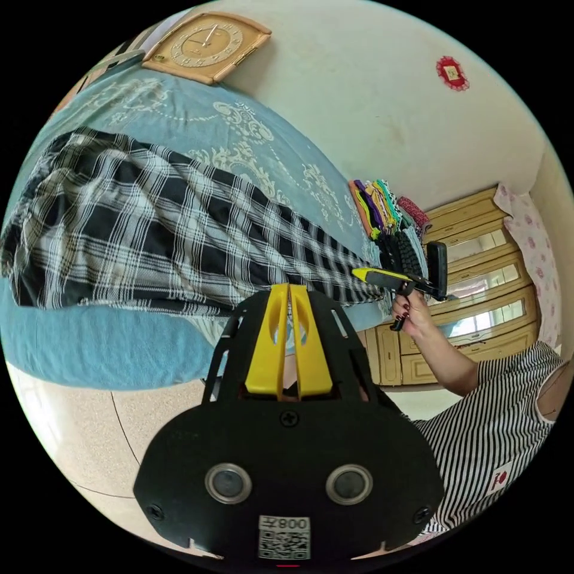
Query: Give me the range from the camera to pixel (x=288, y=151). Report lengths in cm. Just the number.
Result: 50.2
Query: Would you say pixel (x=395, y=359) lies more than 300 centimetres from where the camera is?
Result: No
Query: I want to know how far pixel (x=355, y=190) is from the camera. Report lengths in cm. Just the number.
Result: 95.3
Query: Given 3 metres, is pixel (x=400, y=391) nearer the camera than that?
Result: Yes
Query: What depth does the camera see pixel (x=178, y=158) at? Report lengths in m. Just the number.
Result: 0.187
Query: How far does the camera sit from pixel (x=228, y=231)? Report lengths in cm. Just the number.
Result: 24.8
